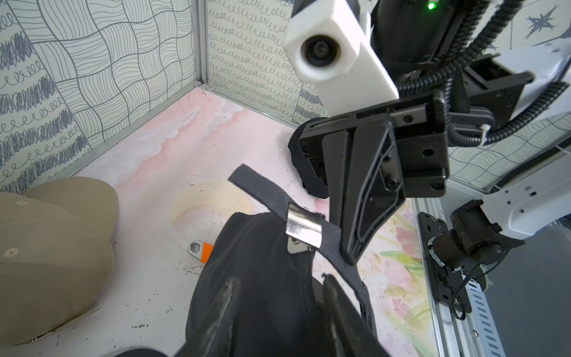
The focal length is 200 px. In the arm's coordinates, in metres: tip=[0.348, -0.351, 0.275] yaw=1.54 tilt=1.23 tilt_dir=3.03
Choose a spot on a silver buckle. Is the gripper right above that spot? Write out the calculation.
Silver buckle: at (304, 228)
Where the gripper would land: (244, 344)
Offset right in the picture ≈ 0.007 m
Offset up in the picture ≈ 0.020 m
Picture right, in the arm's axes = (cos(yaw), sin(yaw)) = (cos(1.54), sin(1.54)) = (0.031, 1.000)
Picture up, in the arm's axes = (-sin(yaw), cos(yaw)) = (-1.000, 0.031)
Move = offset right × picture right + offset up × picture up = 0.007 × (0.031, 1.000) + 0.020 × (-1.000, 0.031) = (-0.020, 0.008) m
Target = tip + move = (0.348, -0.351) + (-0.020, 0.008) = (0.328, -0.343) m
Length of the move = √((-0.020)² + 0.008²) = 0.022 m
Lined up (within 0.02 m)? 0.022 ≥ 0.02, so no
